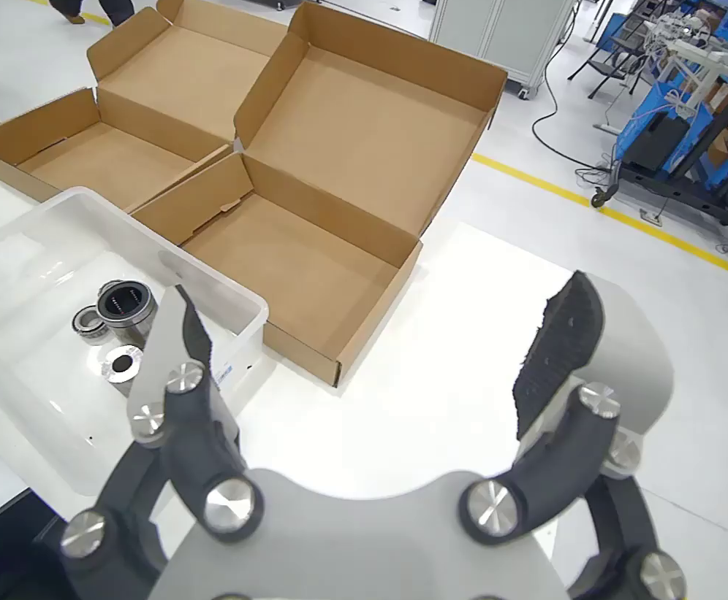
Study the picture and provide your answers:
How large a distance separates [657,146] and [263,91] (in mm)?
2080

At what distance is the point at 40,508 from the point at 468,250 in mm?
759

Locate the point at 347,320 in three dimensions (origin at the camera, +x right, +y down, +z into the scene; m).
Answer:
(-0.024, 0.027, 0.456)

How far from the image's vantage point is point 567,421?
2.84 inches

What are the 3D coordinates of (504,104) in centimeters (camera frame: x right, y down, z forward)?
(104.9, -147.0, 243.7)

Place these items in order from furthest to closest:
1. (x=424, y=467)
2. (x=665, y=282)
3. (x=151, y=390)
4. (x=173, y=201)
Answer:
(x=665, y=282), (x=173, y=201), (x=424, y=467), (x=151, y=390)

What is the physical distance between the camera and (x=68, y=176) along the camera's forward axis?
1.747 ft

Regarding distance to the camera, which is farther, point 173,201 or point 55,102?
point 55,102

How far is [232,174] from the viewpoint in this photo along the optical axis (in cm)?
51.8

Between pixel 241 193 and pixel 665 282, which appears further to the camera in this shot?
pixel 665 282

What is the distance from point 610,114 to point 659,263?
1856 millimetres

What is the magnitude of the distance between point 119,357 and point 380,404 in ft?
0.89

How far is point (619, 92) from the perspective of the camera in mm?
2978

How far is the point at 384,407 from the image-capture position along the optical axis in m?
0.40

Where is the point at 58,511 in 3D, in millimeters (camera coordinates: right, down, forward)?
(-270, 188, 311)

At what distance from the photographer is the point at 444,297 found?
49.6 cm

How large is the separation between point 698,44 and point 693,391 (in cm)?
173.5

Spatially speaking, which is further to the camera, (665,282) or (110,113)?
(665,282)

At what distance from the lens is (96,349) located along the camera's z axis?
0.40 metres

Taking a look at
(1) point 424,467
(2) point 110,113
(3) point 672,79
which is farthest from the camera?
(3) point 672,79

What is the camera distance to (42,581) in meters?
0.51

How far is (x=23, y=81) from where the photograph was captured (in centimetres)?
164.3

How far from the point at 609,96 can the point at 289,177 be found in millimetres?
3746
